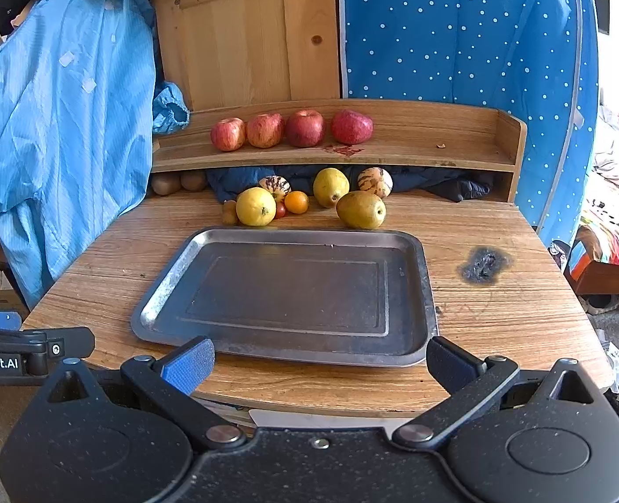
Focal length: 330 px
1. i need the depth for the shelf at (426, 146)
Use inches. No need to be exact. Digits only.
20
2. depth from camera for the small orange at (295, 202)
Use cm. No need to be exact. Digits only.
47
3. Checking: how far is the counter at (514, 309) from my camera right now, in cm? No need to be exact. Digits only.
29
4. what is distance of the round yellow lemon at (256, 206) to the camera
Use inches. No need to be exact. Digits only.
17
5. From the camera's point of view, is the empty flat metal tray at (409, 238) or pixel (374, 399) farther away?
empty flat metal tray at (409, 238)
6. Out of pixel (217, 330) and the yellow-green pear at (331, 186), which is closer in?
pixel (217, 330)
